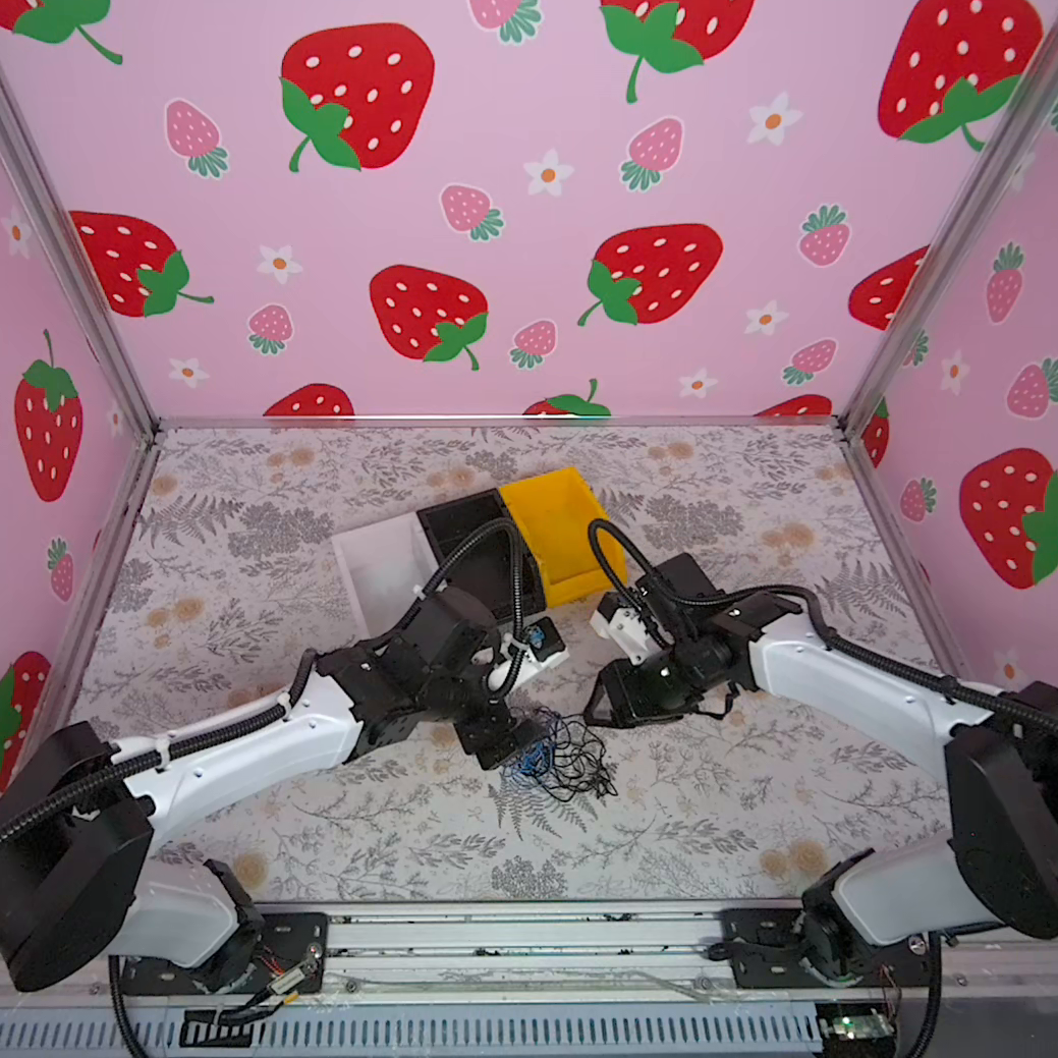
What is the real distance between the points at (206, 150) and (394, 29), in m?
0.280
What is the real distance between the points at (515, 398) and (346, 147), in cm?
47.9
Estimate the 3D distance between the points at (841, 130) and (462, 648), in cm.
79.5
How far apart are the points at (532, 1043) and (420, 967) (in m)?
0.125
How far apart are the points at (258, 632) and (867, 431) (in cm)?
103.1
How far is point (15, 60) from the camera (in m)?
0.839
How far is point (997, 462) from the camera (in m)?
0.941
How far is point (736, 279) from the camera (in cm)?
108.5
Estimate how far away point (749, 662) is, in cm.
62.6
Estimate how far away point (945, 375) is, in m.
1.045
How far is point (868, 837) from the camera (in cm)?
82.9
